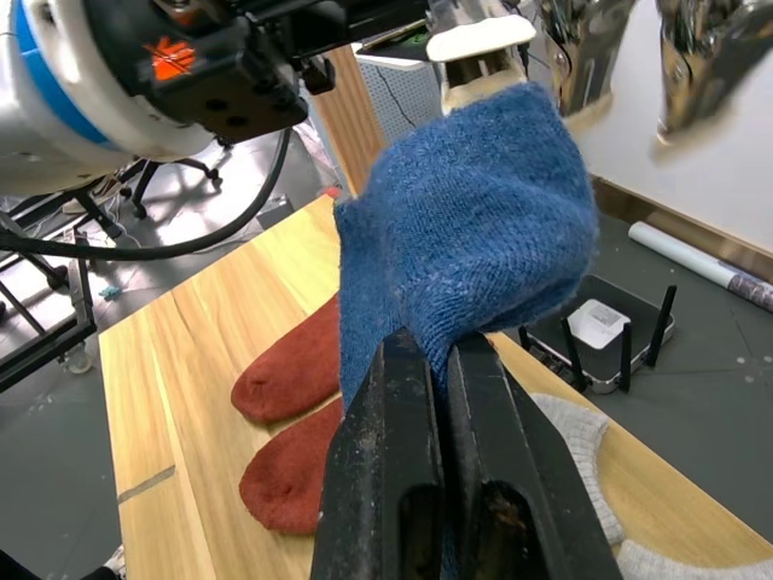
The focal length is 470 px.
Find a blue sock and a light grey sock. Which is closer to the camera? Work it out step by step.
Blue sock: at (468, 236), depth ≈ 9.4 cm
Light grey sock: at (581, 425), depth ≈ 27.5 cm
Comparison: 9.4 < 27.5
Closer: blue sock
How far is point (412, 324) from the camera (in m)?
0.090
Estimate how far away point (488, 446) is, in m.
0.062
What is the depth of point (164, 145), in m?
0.145
